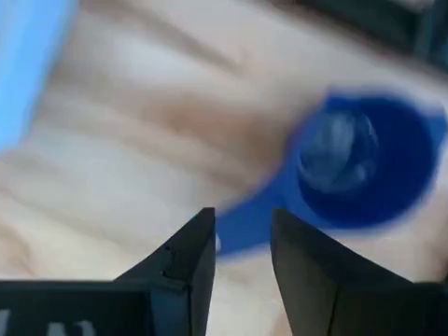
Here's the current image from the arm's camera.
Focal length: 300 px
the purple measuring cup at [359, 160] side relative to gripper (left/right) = Right.
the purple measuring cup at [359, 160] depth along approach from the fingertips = 3.2 in.
